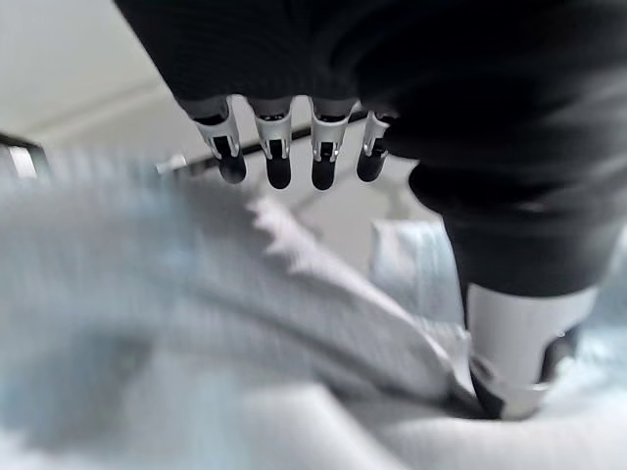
Taking depth into account, pixel (240, 171) and pixel (571, 308) are 0.15 metres apart.
The distance between the lens and pixel (317, 73) is 0.07 metres.
Pixel (552, 74) is at a depth of 0.04 metres.
